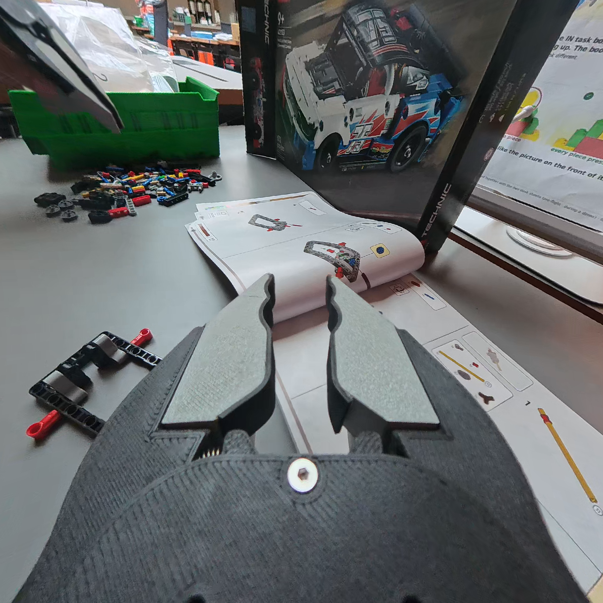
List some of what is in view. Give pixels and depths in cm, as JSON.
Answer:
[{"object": "open instruction booklet", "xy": [293, 248], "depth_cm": 25.1}, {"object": "stand", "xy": [561, 137], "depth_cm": 25.4}]

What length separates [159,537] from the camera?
42 millimetres

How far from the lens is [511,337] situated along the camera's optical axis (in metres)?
0.236

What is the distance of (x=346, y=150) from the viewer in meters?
0.343

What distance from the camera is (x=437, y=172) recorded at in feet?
0.788

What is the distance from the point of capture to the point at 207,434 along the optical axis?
0.199ft

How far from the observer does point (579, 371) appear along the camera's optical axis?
21.6 centimetres

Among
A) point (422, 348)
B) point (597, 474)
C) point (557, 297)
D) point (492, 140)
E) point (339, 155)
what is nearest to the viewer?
point (422, 348)

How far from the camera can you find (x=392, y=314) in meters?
0.239

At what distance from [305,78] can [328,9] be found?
80 mm

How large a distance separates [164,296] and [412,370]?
0.762 feet

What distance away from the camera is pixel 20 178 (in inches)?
15.11

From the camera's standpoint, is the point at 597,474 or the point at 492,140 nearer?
the point at 597,474

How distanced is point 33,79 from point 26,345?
313 millimetres

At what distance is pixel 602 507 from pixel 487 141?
27.8 centimetres

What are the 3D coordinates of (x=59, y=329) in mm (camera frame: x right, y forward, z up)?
(-197, 206, -23)

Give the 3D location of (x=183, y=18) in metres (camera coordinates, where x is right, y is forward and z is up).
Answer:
(-1.992, 4.262, 4.770)

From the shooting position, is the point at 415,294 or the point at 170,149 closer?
the point at 415,294
